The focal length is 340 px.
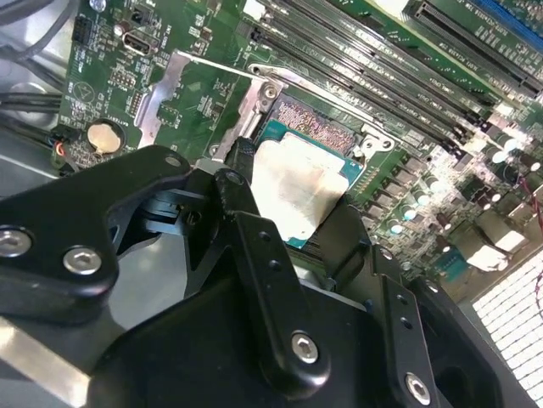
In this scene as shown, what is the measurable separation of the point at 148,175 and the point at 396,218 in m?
0.200

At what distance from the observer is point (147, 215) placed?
10.0 cm

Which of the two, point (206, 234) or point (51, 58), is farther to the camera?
point (51, 58)

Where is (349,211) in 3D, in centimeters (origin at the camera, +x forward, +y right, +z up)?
(14.0, 3.3, -0.4)

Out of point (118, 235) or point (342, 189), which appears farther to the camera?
point (342, 189)

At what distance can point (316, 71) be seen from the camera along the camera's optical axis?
189mm

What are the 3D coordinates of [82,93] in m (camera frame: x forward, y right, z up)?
(0.198, -0.111, 0.064)

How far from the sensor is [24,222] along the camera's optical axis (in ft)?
0.199

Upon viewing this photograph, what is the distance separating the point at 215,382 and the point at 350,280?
0.233 feet

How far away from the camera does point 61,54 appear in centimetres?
19.9

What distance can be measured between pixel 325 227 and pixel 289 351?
0.094m

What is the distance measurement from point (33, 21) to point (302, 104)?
16.0 cm

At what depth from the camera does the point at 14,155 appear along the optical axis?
0.218 metres

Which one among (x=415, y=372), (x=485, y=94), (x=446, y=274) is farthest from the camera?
(x=446, y=274)

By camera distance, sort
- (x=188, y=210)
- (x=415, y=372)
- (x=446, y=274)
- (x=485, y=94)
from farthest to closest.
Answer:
(x=446, y=274)
(x=485, y=94)
(x=188, y=210)
(x=415, y=372)

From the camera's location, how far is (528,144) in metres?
0.214

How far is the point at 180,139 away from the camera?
214mm

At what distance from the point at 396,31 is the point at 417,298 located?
0.405ft

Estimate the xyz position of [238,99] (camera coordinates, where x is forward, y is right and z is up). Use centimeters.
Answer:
(20.0, -1.8, 6.1)

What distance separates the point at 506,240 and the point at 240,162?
198mm

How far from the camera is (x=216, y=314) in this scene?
6.8cm

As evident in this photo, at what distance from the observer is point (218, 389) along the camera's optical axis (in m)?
0.055

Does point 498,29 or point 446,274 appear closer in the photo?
point 498,29
